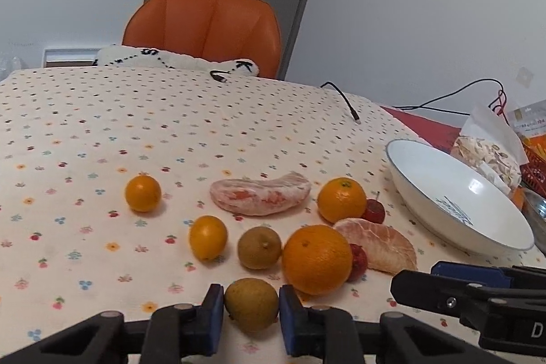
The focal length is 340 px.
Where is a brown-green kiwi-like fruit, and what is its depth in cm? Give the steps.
Pixel: (250, 299)
Edges: (238, 279), (267, 327)
Size in the image = √((267 - 238)² + (327 - 279)²) = 56 px
Physical size ≈ 2.6 cm
Depth = focal length · physical size / size in the image = 340 · 2.6 / 56 = 15.8 cm
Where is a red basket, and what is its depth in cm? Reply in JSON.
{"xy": [539, 175], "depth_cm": 60.0}
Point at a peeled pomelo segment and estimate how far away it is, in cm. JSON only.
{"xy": [390, 253], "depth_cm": 23.3}
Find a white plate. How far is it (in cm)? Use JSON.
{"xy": [452, 200], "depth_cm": 36.6}
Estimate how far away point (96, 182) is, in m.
0.237
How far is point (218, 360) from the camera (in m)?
0.151
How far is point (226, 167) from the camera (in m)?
0.296
